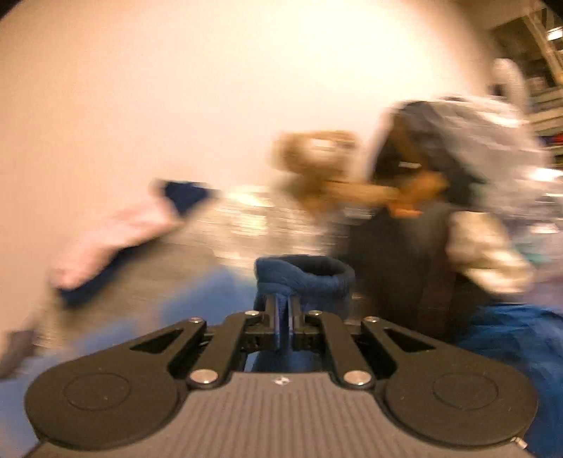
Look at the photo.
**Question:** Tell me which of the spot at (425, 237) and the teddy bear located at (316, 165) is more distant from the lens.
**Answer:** The teddy bear located at (316, 165).

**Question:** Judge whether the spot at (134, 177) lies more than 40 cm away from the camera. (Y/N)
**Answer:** Y.

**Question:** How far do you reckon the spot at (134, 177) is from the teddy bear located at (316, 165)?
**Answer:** 49.8 cm.

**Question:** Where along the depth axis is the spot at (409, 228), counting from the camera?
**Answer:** 39.3 cm.

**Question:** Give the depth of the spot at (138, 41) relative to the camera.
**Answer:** 57.1 cm.

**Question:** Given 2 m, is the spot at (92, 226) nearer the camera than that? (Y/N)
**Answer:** Y.

